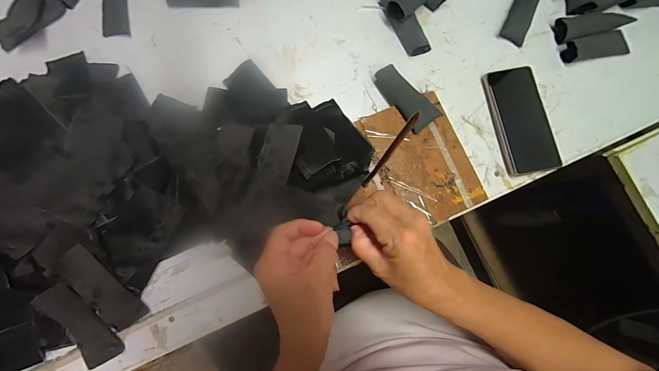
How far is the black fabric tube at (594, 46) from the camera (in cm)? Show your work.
Edges: (559, 53), (627, 43)
Actual span ≈ 10.4 cm
Span in the image = sqrt((627 - 559)^2 + (53 - 43)^2) = 69 px
Focal length ≈ 280 px
Distance from the camera = focal length * actual span / span in the image = 280 * 10.4 / 69 = 42.2 cm
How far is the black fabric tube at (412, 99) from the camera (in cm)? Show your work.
Edges: (380, 69), (428, 124)
Actual span ≈ 10.5 cm
Span in the image = sqrt((428 - 380)^2 + (124 - 69)^2) = 73 px
Distance from the camera = focal length * actual span / span in the image = 280 * 10.5 / 73 = 40.3 cm
